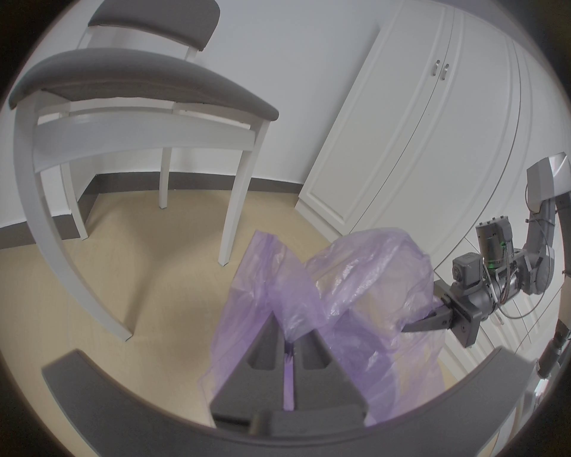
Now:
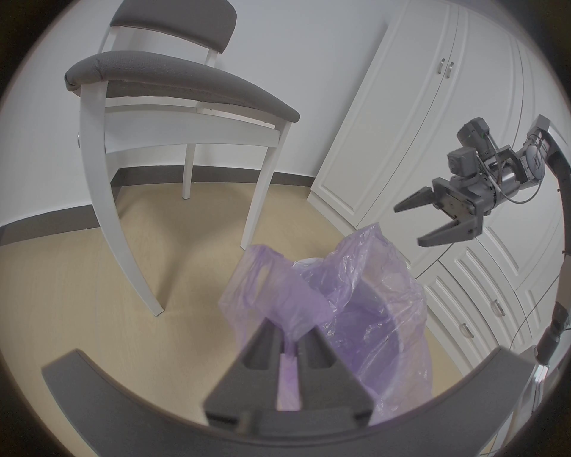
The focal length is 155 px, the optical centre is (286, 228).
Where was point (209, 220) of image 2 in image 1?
[186, 231]
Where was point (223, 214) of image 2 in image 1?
[201, 225]
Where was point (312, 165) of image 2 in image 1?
[300, 171]
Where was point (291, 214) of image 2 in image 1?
[277, 224]
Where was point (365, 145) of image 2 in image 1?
[355, 150]
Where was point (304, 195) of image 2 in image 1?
[292, 203]
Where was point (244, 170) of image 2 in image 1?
[226, 177]
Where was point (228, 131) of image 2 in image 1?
[182, 130]
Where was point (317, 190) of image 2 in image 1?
[305, 198]
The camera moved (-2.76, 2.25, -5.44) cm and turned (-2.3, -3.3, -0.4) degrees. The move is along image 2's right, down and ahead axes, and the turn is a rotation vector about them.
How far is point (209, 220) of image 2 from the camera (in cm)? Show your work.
Match in image 1: (186, 231)
Lens distortion: too large to triangulate
Depth ≈ 56.7 cm
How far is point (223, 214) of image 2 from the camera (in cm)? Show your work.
Match in image 1: (201, 225)
Lens distortion: too large to triangulate
Depth ≈ 62.4 cm
